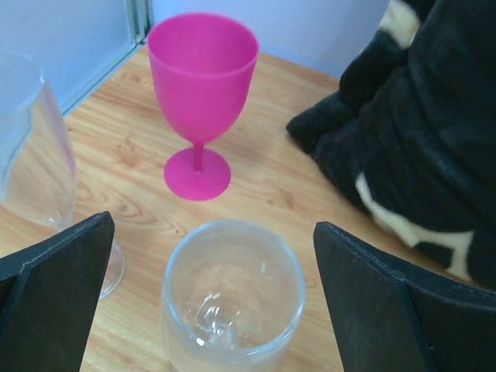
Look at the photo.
What left-right shift would put the TCP in line with the pink plastic goblet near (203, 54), in centimetres? Reply in plain English. Best guess: 1.3 centimeters left.
In the approach direction, what's the distance between the fingertips and the pink plastic goblet, in centimetres? Reply in plain English. The pink plastic goblet: 20.4 centimeters.
